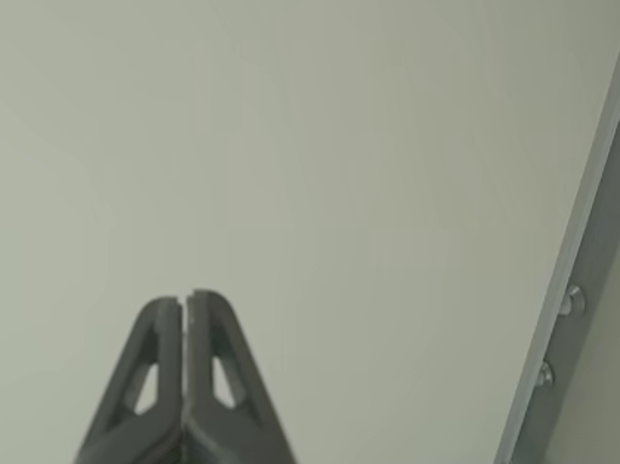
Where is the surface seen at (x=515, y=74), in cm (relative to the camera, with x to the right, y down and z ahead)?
(18.8, -14.7, 72.5)

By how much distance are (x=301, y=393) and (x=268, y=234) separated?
8.48 inches

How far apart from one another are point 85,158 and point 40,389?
11.04 inches

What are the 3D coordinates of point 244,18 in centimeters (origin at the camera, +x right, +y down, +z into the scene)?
(-5.8, -18.7, 64.0)

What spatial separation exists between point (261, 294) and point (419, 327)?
7.39 inches

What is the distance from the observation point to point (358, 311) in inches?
31.89

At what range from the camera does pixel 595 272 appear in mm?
912

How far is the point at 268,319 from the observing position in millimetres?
790

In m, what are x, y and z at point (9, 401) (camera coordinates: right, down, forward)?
(-0.334, 0.191, 0.762)

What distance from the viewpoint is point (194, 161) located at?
0.689 metres

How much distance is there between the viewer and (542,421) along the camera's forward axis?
102.2cm

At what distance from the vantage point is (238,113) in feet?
2.222

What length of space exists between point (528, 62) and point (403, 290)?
0.259 meters

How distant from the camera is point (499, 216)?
0.794 meters

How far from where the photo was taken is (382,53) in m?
0.684

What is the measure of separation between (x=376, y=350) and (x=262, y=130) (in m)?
0.300

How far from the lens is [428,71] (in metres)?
0.703
